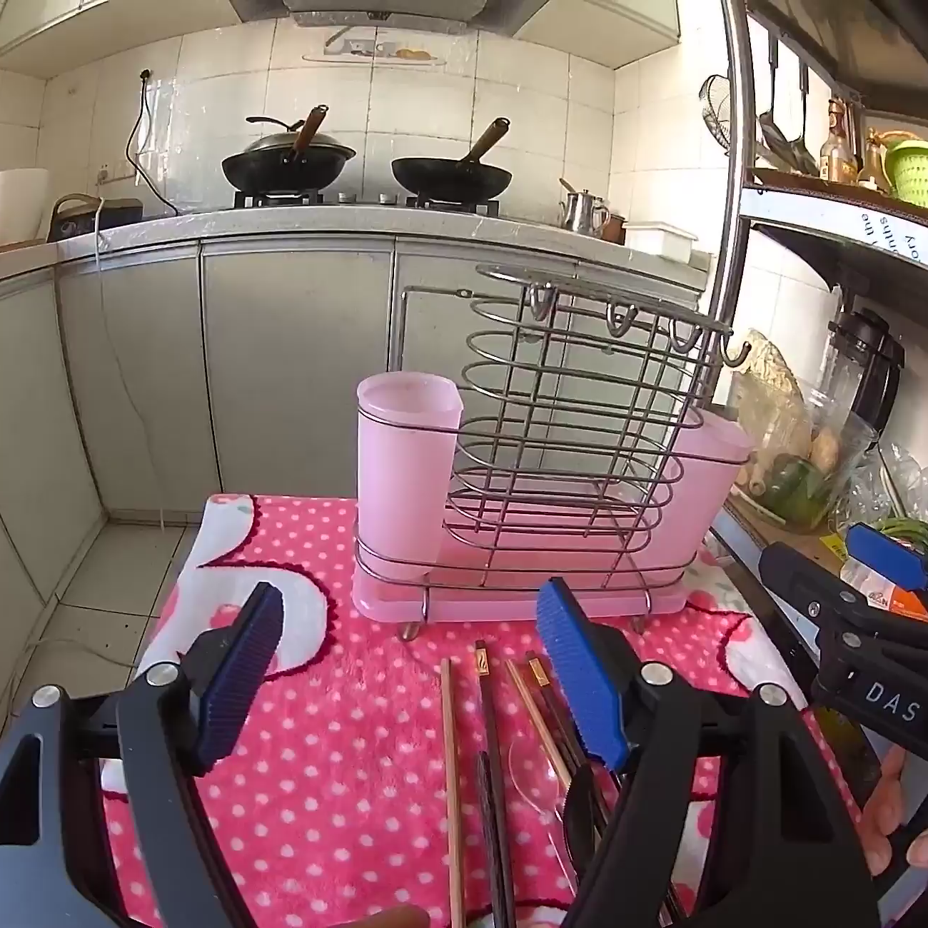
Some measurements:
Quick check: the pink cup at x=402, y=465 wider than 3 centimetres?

yes

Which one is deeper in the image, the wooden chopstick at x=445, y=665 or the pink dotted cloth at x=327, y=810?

wooden chopstick

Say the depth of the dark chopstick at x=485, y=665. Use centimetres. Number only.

27.3

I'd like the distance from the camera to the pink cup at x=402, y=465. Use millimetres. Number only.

245

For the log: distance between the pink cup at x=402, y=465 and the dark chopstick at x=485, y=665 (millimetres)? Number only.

148

